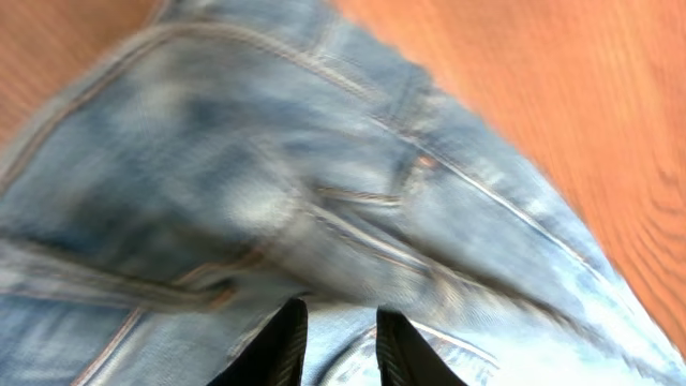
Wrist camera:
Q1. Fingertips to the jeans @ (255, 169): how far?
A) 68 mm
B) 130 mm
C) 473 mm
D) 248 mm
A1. A

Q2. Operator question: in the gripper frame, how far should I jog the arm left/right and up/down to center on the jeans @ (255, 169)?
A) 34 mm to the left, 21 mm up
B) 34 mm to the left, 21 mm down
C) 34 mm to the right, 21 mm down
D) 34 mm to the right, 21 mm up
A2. A

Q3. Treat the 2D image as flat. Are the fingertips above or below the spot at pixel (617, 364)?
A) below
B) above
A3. B

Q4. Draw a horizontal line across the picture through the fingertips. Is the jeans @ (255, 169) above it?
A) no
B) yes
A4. B

